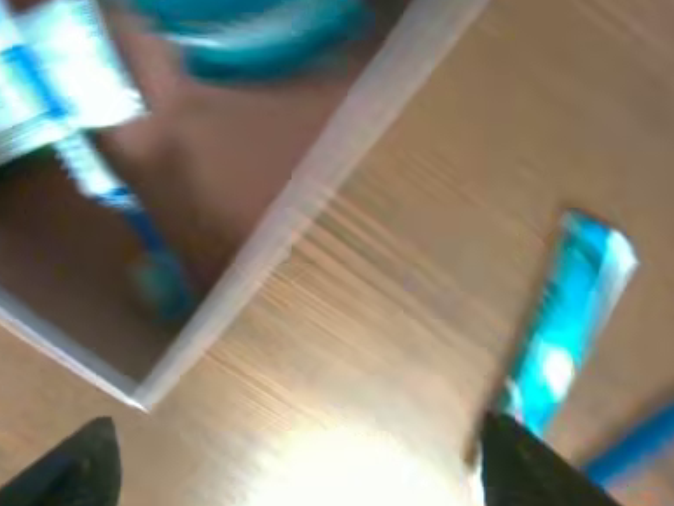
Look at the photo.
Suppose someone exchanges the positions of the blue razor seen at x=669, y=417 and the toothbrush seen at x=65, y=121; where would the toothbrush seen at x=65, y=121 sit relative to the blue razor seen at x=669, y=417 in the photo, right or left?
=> Right.
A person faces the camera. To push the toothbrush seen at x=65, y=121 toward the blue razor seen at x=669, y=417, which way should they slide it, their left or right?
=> Left.
